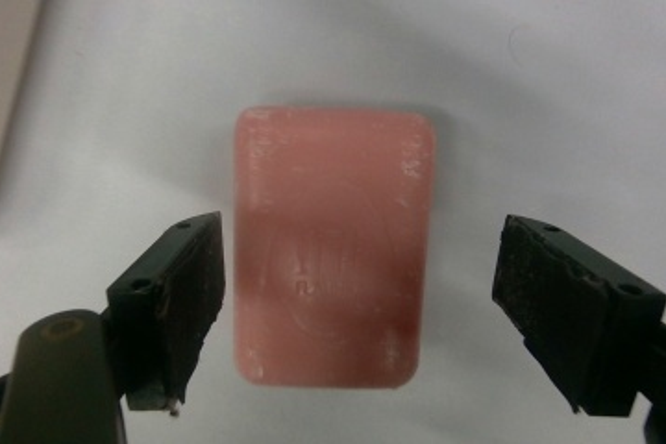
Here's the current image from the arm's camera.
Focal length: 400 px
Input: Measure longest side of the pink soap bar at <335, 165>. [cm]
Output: 7.4 centimeters
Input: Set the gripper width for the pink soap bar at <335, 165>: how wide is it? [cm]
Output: 5.1 centimeters
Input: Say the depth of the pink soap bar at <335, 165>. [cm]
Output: 10.1 centimeters
